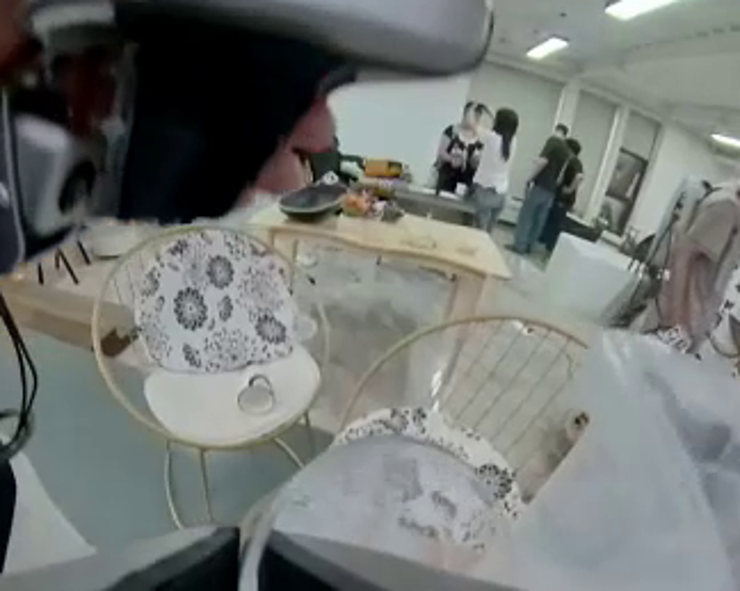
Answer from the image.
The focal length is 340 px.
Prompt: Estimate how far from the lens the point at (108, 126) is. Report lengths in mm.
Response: 87 mm

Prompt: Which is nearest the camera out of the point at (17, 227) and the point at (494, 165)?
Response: the point at (17, 227)

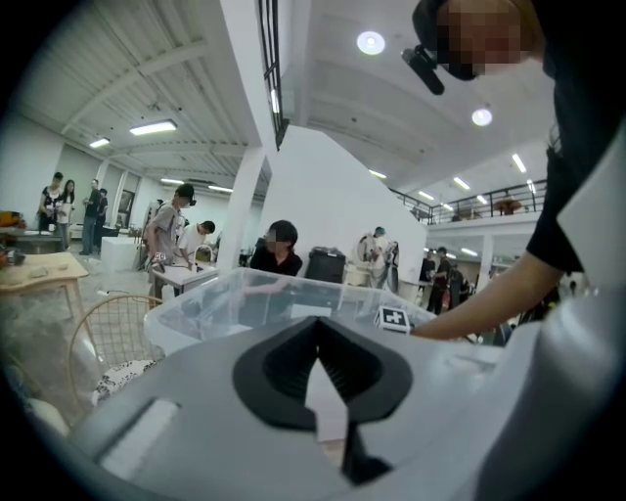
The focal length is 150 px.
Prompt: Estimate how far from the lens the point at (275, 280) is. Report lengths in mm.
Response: 528 mm

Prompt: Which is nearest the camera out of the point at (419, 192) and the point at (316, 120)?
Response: the point at (316, 120)

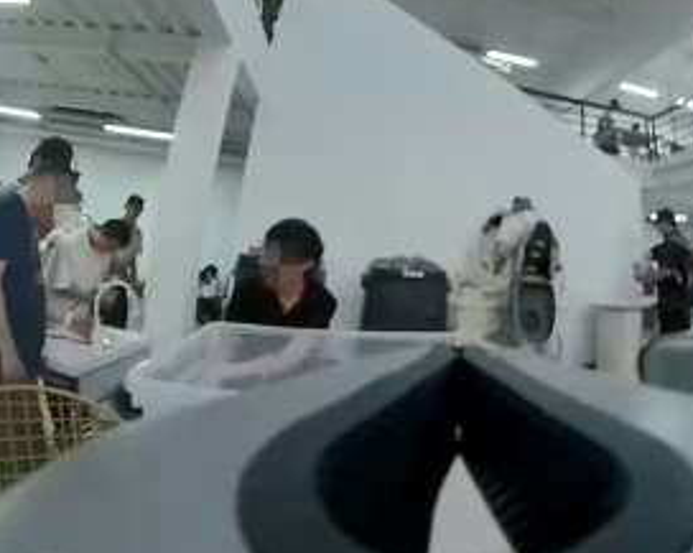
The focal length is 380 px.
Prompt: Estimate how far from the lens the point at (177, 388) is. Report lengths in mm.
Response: 522 mm

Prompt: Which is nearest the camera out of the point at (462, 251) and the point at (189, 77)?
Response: the point at (189, 77)

